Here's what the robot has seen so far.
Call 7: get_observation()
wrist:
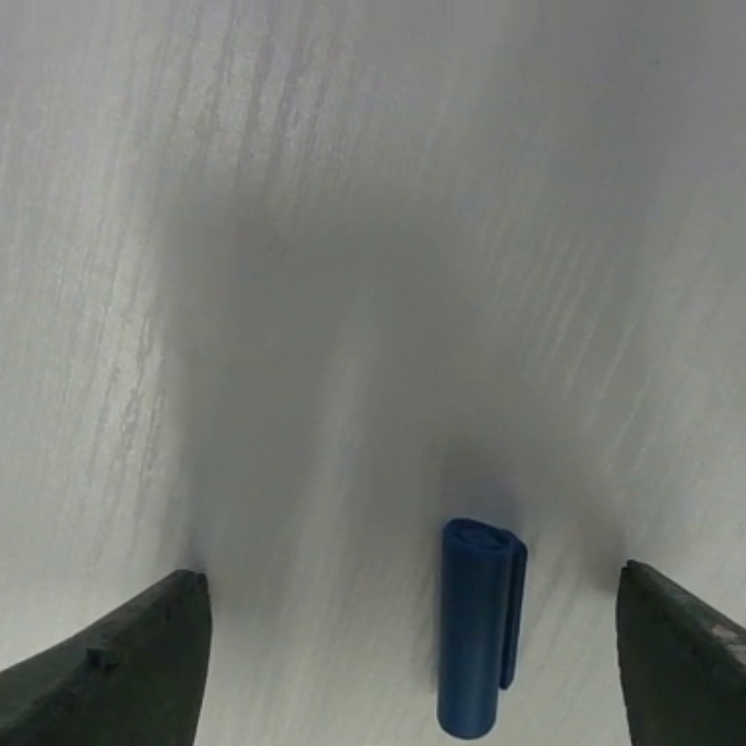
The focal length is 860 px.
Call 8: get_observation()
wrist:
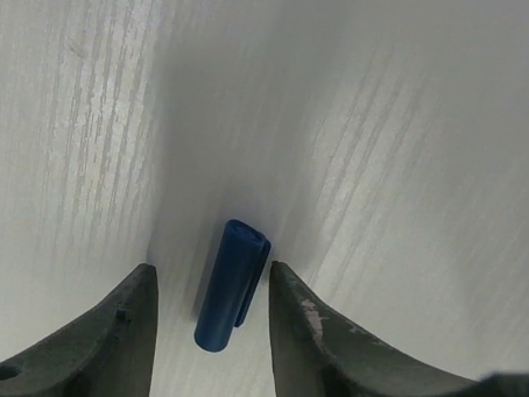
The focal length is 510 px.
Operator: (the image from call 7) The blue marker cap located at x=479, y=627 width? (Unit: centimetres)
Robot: approx. 1.5 cm
